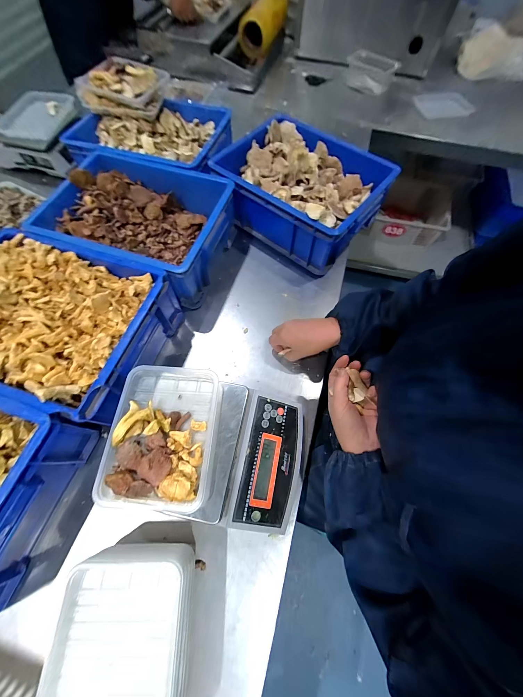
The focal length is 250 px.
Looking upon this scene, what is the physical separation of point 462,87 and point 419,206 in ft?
1.980

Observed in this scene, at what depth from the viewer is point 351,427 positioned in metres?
0.323

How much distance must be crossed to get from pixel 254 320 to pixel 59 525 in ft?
1.520

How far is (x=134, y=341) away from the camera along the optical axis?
39.6cm

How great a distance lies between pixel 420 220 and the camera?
1234mm

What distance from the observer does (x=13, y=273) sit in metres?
0.404

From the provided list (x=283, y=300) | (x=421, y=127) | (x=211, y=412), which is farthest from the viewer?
(x=421, y=127)

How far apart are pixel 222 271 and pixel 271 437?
0.391m

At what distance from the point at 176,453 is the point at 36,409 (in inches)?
7.45

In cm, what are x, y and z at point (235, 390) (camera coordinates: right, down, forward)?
(-3.9, 6.3, 37.9)

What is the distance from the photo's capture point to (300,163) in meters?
0.573

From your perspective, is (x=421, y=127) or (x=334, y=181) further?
(x=421, y=127)

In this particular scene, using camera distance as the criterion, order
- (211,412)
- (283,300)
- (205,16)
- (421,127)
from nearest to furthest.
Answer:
1. (211,412)
2. (283,300)
3. (421,127)
4. (205,16)

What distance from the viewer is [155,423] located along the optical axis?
1.100ft

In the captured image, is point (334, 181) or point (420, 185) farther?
point (420, 185)

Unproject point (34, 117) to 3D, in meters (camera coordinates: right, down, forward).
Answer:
(-0.614, -0.625, 0.683)

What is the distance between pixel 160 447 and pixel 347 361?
0.279 m

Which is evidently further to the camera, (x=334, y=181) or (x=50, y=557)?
(x=334, y=181)

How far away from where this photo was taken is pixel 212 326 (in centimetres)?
52.6

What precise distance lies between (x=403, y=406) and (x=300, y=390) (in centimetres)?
24.6

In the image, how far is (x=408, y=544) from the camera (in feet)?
0.656

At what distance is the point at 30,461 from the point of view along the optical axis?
30.9cm

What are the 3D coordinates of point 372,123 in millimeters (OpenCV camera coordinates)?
(365, -739, 830)
